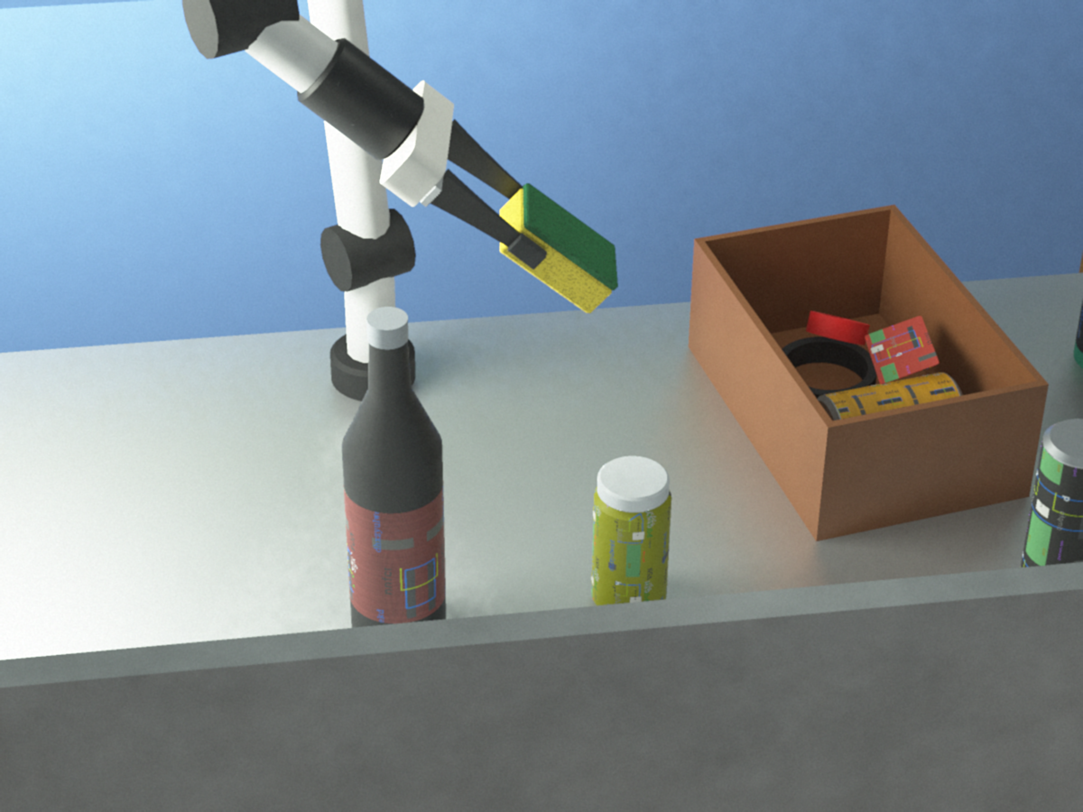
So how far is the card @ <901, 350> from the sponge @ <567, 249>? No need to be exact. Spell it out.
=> forty-five centimetres
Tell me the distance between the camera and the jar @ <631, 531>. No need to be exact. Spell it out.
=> one hundred seventy-nine centimetres
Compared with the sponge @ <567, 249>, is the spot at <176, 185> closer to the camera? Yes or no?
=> no
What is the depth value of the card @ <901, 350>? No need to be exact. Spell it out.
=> two hundred three centimetres
